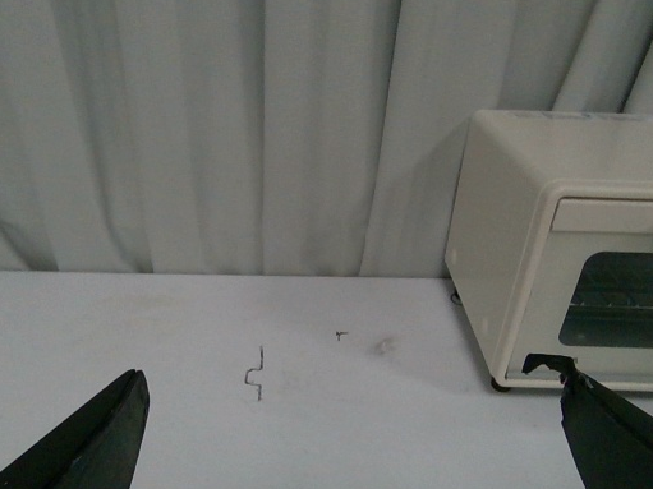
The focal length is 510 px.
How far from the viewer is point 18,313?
53.0 centimetres

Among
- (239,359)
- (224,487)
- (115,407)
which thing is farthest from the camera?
(239,359)

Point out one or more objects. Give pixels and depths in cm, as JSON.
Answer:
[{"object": "oven", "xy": [580, 248], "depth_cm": 36.7}]

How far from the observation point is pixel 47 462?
6.9 cm

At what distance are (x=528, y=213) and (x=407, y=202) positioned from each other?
0.639 ft

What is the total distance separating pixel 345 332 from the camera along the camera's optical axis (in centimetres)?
52.7

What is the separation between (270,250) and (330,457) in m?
0.27

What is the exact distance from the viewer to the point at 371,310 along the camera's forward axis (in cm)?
56.1

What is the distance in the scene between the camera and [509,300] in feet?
1.32

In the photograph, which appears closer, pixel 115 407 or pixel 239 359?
pixel 115 407

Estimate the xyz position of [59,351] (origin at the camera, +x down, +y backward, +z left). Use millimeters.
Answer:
(105, -481, 262)

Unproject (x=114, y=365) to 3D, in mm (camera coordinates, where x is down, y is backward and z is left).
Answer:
(115, -469, 202)

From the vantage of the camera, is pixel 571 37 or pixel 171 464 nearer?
pixel 171 464

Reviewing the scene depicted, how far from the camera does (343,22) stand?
46.2 cm

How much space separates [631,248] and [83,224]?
52.4 centimetres

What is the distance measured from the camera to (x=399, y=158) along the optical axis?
529 mm

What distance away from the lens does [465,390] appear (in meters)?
0.46

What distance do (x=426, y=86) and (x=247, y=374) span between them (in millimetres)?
318
